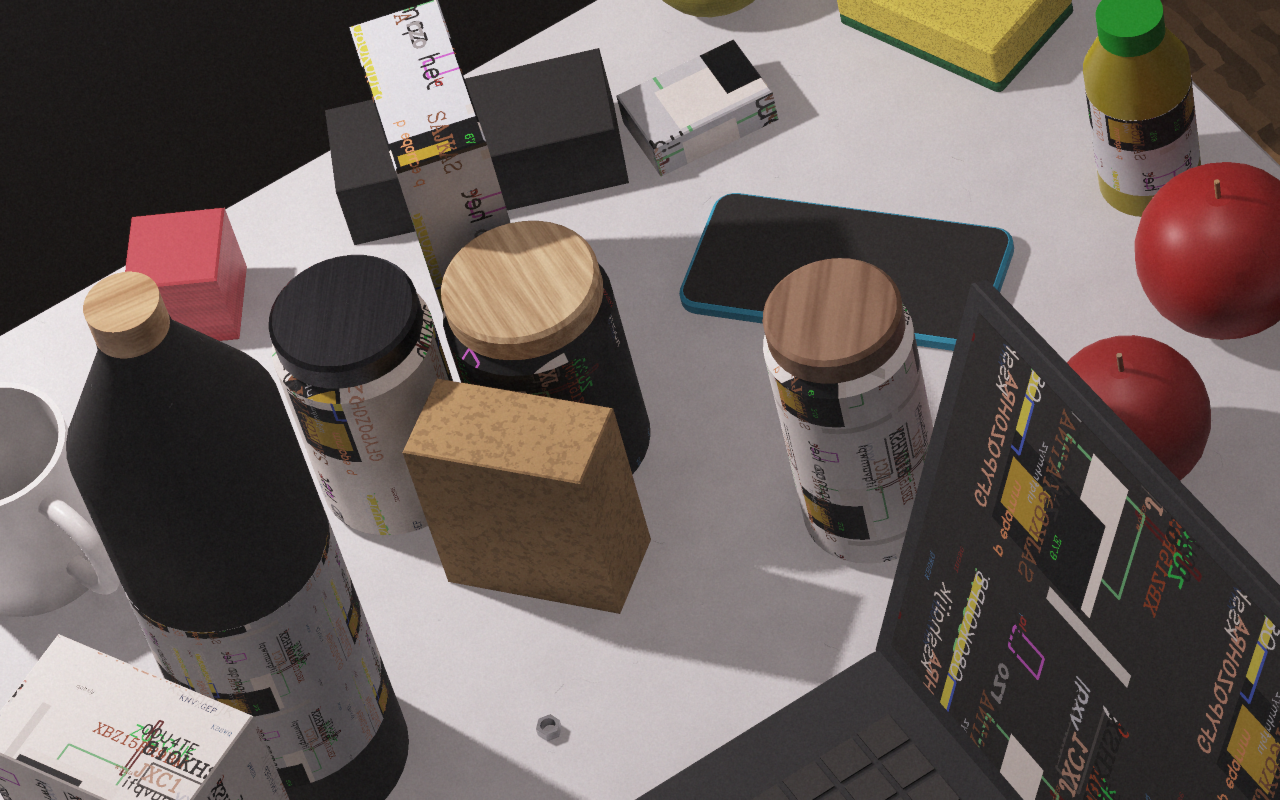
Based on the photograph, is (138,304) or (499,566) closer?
(138,304)

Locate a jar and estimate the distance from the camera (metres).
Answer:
(542,323), 1.861 metres

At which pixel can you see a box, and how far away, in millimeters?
(528, 495), 1857 millimeters

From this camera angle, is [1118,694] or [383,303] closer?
[1118,694]

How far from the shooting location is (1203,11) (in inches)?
119.79

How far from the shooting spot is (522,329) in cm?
186.1

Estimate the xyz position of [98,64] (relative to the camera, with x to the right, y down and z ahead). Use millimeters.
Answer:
(-287, -178, 2300)

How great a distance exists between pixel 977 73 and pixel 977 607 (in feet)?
1.21

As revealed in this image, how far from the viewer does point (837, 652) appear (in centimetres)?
187.6

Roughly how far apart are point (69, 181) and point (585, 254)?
54.5 centimetres

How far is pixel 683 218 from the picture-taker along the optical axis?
6.719 feet

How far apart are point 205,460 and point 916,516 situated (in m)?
0.31

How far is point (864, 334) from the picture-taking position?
5.900 ft

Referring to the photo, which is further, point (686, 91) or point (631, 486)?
point (686, 91)

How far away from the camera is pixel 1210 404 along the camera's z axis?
6.313 ft

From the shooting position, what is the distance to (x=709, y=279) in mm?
2010

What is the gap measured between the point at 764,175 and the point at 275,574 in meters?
0.42

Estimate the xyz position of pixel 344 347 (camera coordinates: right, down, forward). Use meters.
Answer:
(-0.128, -0.023, 1.872)

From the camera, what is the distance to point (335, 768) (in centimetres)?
183.2
